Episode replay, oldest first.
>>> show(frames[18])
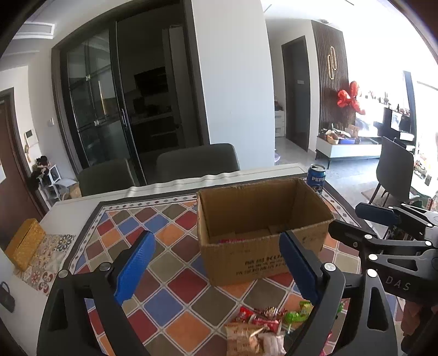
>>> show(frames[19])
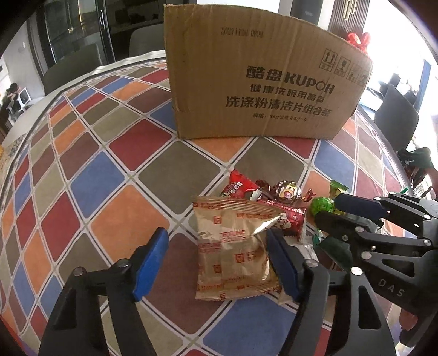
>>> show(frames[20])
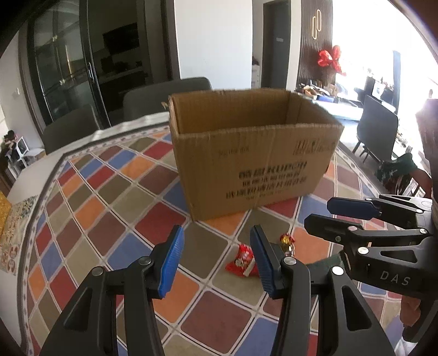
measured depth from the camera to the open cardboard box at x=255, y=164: 0.189 metres
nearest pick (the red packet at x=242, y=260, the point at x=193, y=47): the red packet at x=242, y=260
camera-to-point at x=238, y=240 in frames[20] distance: 0.233 metres
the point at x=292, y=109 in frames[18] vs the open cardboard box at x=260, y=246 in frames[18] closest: the open cardboard box at x=260, y=246 in frames[18]
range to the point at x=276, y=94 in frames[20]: 0.268 metres
